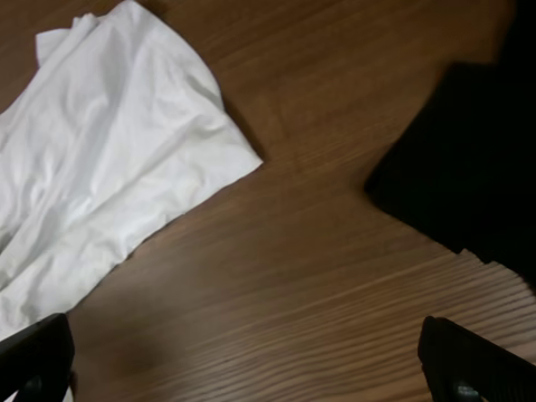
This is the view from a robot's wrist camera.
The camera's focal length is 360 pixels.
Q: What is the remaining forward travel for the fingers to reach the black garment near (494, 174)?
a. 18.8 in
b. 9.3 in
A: b
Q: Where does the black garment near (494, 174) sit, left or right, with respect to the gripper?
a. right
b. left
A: a
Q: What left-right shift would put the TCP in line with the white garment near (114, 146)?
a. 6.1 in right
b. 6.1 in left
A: b
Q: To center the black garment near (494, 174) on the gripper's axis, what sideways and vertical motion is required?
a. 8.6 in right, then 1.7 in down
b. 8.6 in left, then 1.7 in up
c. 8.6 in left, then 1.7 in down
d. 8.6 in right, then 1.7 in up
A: a
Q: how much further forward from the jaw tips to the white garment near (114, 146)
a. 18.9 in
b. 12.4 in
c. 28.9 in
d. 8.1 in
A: b
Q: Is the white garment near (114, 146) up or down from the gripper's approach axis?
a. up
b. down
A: b
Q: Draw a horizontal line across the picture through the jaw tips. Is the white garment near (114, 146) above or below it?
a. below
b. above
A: b
